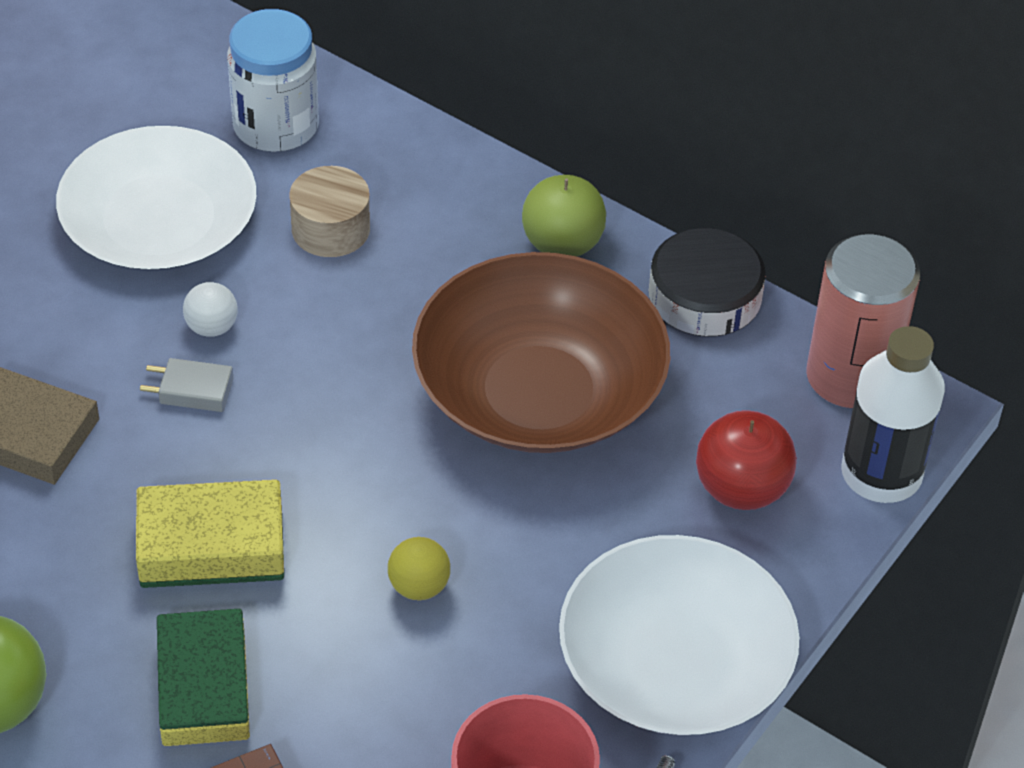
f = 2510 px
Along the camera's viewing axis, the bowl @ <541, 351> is 1.8 metres out.
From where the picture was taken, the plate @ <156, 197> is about 1.9 metres away.
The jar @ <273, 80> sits 1.9 metres from the camera.
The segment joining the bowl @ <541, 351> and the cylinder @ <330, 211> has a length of 0.2 metres.
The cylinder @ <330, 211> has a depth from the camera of 1.9 metres.
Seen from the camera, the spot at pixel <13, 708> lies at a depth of 1.6 metres.
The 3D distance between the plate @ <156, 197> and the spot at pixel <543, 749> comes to 0.6 metres.
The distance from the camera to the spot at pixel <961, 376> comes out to 2.1 metres.
